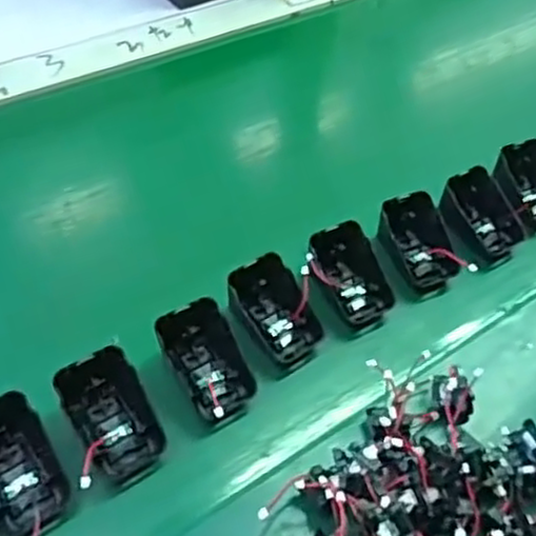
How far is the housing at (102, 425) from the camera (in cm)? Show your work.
Edges: (82, 360), (138, 479)
True size ≈ 7.7 cm
Size in the image = √((138 − 82)² + (479 − 360)²) = 132 px
Focal length ≈ 720 px
Distance from the camera = focal length × true size ÷ size in the image = 720 × 7.7 ÷ 132 = 42.0 cm
